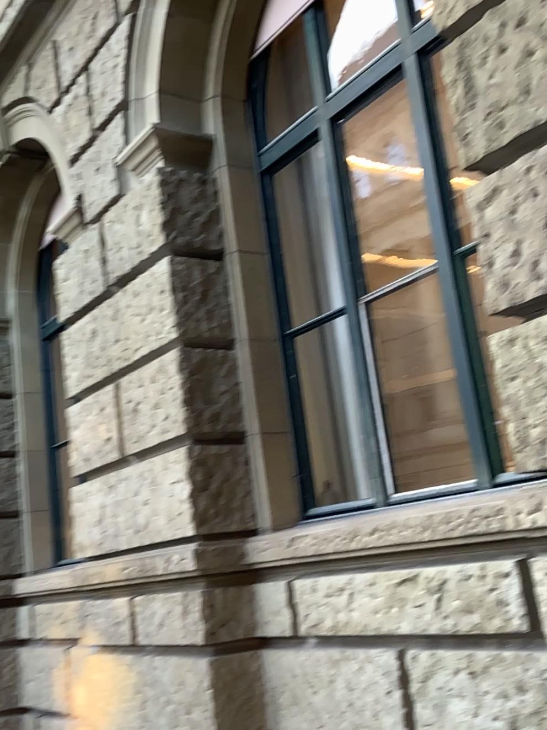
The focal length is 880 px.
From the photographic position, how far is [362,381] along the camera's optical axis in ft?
13.9

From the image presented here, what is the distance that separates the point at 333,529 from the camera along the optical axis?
3.79 m

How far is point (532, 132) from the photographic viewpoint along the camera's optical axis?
2.71 m

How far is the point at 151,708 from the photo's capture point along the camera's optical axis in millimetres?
4501

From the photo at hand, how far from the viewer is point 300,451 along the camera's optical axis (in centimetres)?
464

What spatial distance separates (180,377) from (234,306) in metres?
0.53

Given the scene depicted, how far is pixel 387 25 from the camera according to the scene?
13.7 ft

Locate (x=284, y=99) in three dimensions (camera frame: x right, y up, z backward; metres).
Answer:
(0.06, 1.51, -5.00)

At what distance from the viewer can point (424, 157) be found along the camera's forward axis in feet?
12.7

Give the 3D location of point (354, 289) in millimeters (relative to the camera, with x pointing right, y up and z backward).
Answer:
(393, 366, -4305)

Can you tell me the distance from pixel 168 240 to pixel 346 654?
2259 millimetres

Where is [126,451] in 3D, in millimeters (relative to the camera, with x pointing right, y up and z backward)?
(-795, -468, -4733)

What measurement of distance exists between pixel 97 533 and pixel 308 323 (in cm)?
168

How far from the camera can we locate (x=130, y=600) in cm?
465

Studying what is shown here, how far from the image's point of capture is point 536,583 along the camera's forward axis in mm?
2815
